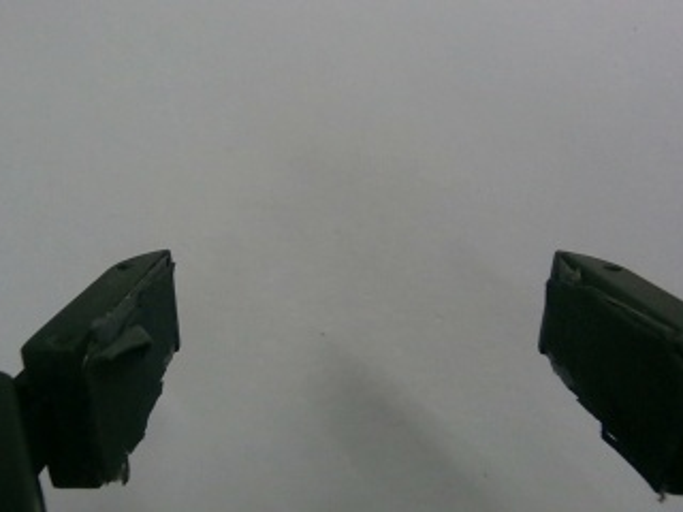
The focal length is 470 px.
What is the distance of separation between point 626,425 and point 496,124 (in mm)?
168

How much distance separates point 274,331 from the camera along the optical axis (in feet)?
0.505

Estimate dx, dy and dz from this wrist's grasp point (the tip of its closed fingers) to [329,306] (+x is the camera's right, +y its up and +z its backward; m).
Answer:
(-0.007, -0.011, -0.048)

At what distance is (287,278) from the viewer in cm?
16.4

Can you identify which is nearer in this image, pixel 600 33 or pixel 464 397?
pixel 464 397

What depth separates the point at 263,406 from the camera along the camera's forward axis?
14.1cm

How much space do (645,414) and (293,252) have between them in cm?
12.0

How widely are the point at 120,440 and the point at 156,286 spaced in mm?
28

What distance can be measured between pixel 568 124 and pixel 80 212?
215mm

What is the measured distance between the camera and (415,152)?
20.2cm

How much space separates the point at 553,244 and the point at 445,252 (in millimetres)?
44

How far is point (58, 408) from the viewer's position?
0.212ft

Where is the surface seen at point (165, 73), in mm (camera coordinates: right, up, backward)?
(-82, 85, -212)

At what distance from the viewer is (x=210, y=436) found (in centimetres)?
13.5

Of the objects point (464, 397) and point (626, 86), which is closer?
point (464, 397)

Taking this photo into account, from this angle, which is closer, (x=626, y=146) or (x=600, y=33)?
(x=626, y=146)

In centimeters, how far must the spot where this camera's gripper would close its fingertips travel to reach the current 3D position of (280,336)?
5.1

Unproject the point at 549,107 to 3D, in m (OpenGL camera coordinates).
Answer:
(0.099, 0.071, -0.226)

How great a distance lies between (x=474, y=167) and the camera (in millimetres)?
201

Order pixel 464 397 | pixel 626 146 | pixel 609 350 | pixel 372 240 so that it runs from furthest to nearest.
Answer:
1. pixel 626 146
2. pixel 372 240
3. pixel 464 397
4. pixel 609 350

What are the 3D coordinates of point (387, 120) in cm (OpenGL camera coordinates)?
(2.0, 6.1, -21.0)

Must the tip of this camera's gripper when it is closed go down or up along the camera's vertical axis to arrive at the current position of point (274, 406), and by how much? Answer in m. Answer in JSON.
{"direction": "down", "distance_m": 0.040}

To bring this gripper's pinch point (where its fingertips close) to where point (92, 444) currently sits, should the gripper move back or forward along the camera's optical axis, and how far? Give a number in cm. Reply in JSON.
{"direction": "back", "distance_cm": 4.6}

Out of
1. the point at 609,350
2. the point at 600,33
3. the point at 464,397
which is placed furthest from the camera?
the point at 600,33

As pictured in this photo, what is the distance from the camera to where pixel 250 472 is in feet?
0.433

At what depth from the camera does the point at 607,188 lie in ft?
0.667

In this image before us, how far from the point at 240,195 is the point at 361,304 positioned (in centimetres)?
6.5
